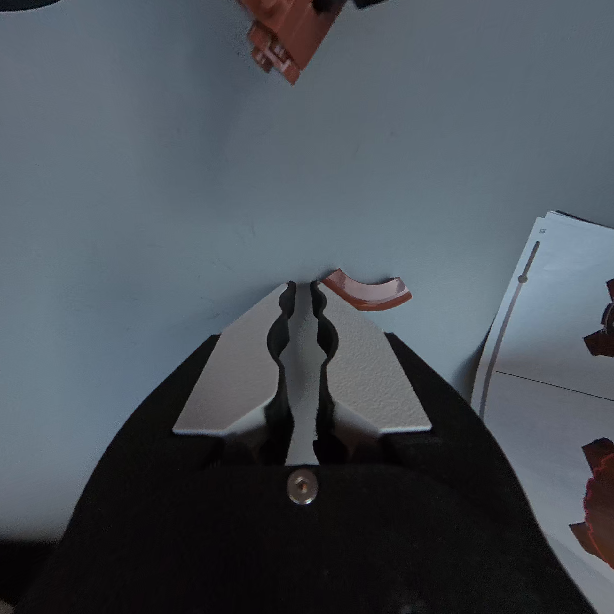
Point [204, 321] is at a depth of 16.3 centimeters.
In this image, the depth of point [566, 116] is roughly 14.7 centimeters.
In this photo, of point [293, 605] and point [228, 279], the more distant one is point [228, 279].
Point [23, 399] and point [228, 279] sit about 16.0 centimeters from each other.
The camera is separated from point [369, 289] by 15.4 centimeters.
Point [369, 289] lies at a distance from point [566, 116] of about 14.8 centimeters.
